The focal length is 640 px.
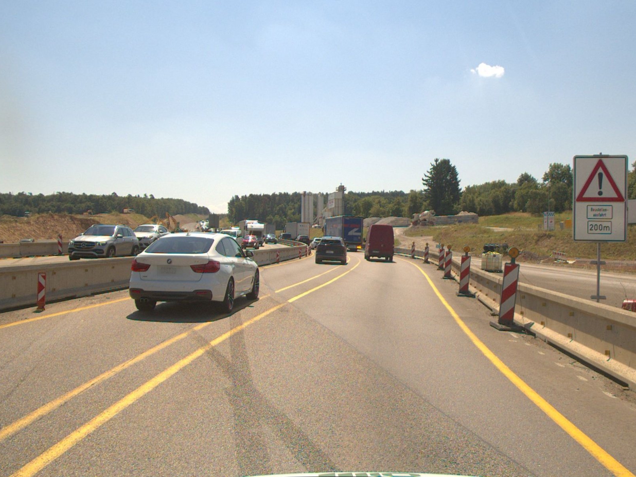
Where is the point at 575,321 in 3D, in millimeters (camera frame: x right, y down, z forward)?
(3813, 1169, 9403)

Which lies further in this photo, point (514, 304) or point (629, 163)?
point (629, 163)

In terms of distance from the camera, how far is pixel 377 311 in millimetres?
13722

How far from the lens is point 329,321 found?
11.5 m

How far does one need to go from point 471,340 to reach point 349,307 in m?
4.52

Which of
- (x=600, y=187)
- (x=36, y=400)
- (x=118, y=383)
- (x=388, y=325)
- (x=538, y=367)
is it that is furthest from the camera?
(x=600, y=187)

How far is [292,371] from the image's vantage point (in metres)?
7.26

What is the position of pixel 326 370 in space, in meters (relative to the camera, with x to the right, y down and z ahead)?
(0.10, 1.44, 7.34)

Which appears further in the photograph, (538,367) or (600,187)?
(600,187)

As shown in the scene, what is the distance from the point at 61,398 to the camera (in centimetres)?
585

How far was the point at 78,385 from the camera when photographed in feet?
21.0

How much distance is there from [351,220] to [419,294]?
58.4 meters

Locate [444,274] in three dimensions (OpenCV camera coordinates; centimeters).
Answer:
(580, 155, 2927)

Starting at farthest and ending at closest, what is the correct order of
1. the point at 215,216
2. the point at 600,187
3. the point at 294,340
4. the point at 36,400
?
the point at 215,216 > the point at 600,187 > the point at 294,340 > the point at 36,400

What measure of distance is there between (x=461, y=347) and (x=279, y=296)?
731cm

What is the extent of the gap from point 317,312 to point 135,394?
23.6ft

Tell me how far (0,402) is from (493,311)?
36.3ft

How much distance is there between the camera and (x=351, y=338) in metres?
9.69

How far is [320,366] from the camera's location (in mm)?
7551

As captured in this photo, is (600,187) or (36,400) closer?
(36,400)

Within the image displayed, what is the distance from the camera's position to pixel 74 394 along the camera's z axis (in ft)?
19.8

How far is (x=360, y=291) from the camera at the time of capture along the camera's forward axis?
61.4 ft

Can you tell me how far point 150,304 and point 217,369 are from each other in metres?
4.14
